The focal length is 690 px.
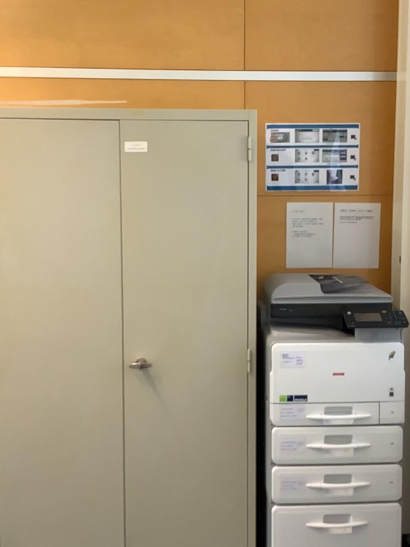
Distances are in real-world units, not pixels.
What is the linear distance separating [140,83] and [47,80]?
0.40 m

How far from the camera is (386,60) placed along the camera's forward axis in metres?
3.00

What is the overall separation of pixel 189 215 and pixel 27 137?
2.11 ft

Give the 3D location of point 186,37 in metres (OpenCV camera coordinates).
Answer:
(-0.08, -1.02, 2.97)

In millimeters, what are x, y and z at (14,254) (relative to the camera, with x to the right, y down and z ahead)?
(-693, -69, 2553)

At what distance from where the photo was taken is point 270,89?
301 cm

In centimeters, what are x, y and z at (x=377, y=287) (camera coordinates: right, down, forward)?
(77, 6, 307)

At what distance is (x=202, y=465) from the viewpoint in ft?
8.82

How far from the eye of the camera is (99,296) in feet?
8.49

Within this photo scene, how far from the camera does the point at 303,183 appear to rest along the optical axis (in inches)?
120

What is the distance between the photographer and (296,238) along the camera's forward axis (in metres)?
3.09

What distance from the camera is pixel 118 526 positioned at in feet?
8.87

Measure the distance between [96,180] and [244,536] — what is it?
1485 millimetres

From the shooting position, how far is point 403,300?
2.98 meters

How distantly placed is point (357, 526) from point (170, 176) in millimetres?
1481

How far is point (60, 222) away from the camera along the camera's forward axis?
2544 millimetres

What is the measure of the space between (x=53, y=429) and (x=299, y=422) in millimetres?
921

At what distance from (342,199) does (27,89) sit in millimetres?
1450
